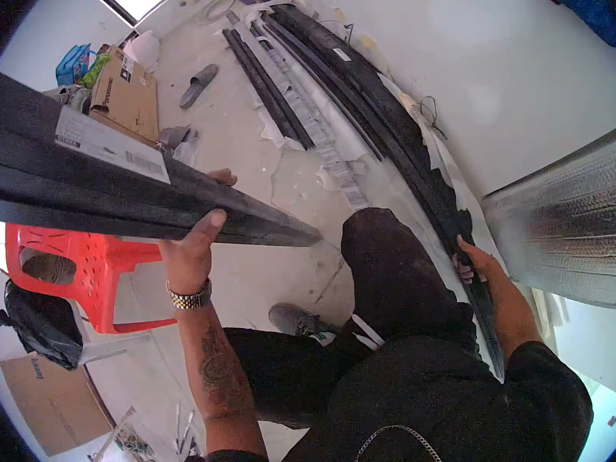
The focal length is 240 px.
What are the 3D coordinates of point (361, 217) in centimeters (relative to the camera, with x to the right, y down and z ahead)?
(13.6, -3.4, 59.7)

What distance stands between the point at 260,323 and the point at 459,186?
0.811 m

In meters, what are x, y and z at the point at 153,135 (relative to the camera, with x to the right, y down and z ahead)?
(-0.786, -0.474, 0.932)

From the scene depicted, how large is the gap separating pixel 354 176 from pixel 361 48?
590 millimetres

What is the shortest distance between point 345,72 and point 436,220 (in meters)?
0.645

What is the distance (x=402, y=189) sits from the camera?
2.385 feet

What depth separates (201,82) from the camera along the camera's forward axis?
94.7 centimetres

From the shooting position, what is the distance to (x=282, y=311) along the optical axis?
2.470 ft

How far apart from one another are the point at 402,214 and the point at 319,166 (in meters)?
0.322

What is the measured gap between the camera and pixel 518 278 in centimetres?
52.8

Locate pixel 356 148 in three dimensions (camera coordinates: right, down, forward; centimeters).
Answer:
(16.1, -27.7, 75.1)

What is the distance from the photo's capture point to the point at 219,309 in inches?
33.13

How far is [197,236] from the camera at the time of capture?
21.6 centimetres

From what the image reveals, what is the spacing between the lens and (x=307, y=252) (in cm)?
80.2

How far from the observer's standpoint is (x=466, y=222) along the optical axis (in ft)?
1.965

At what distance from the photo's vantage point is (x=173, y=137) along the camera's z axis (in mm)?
927
